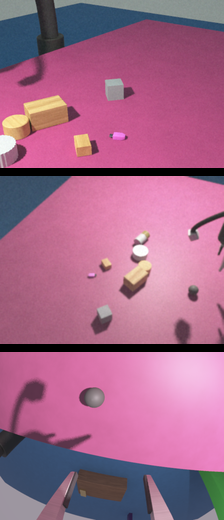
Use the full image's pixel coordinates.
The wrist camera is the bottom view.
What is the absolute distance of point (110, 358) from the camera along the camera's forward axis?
14.7 centimetres

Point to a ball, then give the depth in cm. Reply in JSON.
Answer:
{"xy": [94, 397], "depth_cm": 15.4}

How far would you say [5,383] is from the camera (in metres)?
0.180

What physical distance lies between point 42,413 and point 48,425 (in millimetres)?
29

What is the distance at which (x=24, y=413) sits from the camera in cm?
21.8

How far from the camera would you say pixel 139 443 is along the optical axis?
22.2 cm

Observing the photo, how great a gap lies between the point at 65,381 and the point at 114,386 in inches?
3.43

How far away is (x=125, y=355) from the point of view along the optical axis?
0.142 metres

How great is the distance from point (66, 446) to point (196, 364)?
30.5 cm

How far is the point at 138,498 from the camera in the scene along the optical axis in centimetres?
208.6

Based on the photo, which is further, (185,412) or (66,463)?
(66,463)

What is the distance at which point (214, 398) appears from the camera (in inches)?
5.81

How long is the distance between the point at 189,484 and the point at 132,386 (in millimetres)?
2376

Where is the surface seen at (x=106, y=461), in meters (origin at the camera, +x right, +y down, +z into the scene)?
(-0.073, 0.347, 1.582)

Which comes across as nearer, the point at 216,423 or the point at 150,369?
the point at 150,369

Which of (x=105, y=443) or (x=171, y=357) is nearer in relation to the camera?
(x=171, y=357)

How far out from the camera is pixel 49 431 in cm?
23.5

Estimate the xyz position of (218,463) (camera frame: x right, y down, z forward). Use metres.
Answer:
(0.311, 0.083, 0.229)
